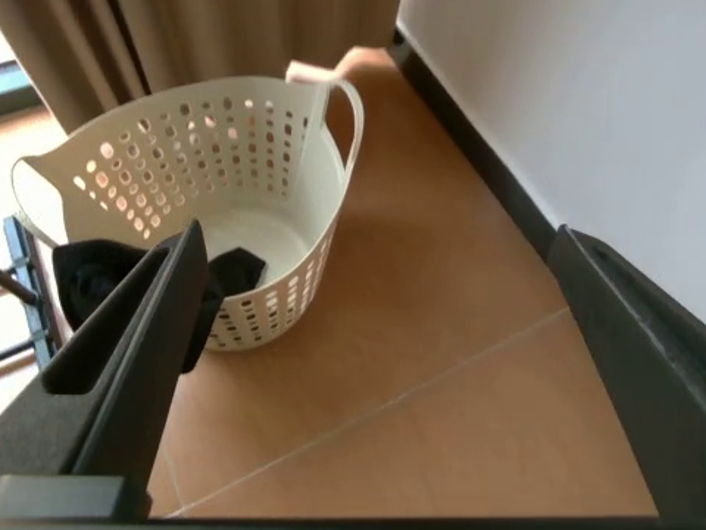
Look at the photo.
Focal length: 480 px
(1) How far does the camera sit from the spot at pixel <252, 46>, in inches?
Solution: The depth is 37.7 in.
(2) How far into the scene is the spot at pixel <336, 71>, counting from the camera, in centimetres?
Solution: About 113.0 cm from the camera.
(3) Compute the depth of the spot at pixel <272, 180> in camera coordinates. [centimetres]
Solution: Depth: 87.8 cm.
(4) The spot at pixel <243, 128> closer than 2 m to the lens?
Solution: Yes
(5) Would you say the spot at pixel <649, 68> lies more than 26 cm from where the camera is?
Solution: Yes
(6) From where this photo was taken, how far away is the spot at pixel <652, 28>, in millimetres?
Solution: Its depth is about 621 mm.
